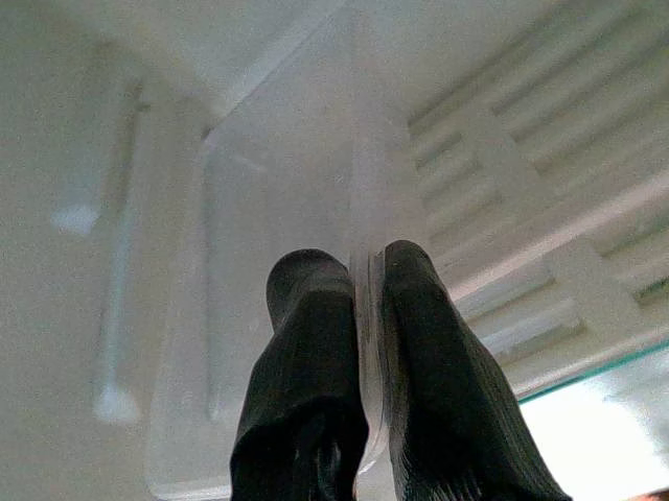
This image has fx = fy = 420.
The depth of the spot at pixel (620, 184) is 253 mm.
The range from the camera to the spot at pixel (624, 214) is 247 mm.
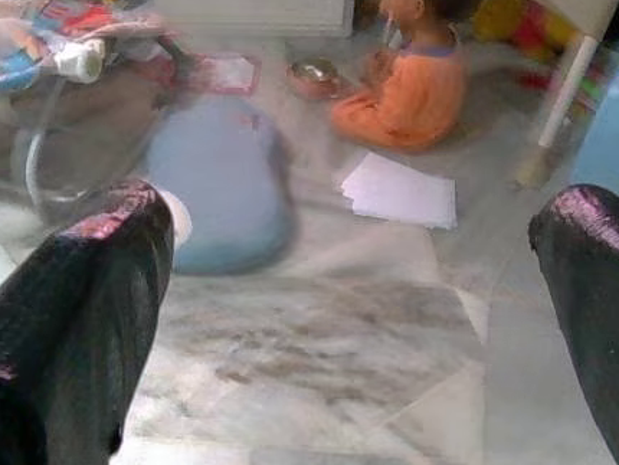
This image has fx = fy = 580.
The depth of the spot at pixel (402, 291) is 1035 mm.
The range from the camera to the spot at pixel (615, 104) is 1043 mm.
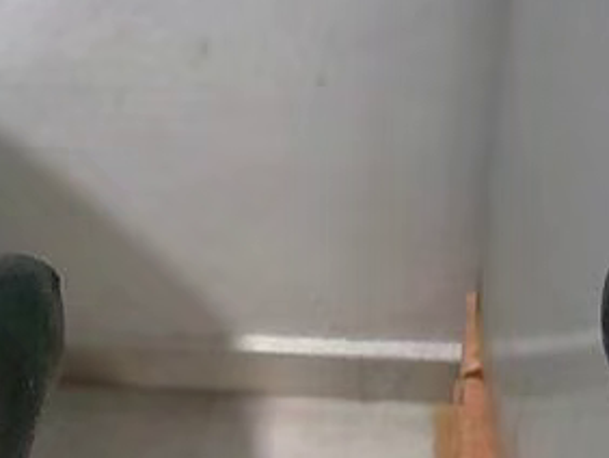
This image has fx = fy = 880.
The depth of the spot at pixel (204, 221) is 834 mm.
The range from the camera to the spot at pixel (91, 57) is 725 mm.
